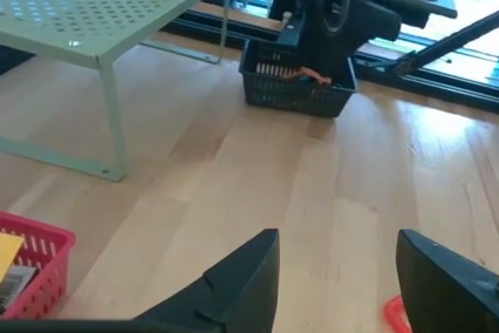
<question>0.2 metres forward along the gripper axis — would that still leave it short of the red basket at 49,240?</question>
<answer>No.</answer>
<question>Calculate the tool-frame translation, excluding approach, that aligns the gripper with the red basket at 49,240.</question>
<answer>Aligning the claw with the red basket at 49,240 in the gripper's frame takes 0.18 metres to the left and 0.07 metres down.</answer>
